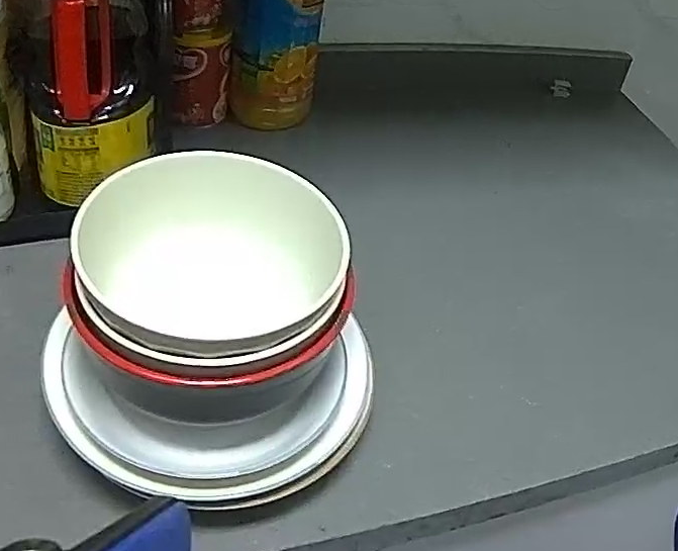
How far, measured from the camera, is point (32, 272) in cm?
54.4

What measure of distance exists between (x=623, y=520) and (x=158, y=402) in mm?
394

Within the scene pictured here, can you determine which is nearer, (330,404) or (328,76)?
(330,404)

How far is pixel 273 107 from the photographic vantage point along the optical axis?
0.695 m

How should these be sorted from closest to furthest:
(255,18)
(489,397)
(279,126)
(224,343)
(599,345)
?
(224,343) → (489,397) → (599,345) → (255,18) → (279,126)

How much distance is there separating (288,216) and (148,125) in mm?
187

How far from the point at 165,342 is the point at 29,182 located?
0.315 meters

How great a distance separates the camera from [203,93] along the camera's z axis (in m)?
0.683

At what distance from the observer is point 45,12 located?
489 mm

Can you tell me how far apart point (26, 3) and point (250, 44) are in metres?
0.211

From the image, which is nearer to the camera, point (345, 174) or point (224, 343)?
point (224, 343)

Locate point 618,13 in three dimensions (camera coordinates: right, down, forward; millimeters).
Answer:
(331, -324, 834)

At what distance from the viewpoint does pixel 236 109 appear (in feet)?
2.325

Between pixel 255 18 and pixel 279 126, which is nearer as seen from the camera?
pixel 255 18

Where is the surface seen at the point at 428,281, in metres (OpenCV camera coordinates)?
(0.069, 0.005, 0.579)

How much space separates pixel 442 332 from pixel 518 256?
4.75 inches

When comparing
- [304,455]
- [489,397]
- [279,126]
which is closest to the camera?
[304,455]

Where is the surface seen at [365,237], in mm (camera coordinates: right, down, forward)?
(21, -31, 612)

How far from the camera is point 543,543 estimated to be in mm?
538

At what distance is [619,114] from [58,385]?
28.06 inches

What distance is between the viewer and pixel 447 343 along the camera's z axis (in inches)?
20.88

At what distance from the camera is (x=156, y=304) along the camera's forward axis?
0.400 m

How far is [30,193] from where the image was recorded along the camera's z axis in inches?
23.16
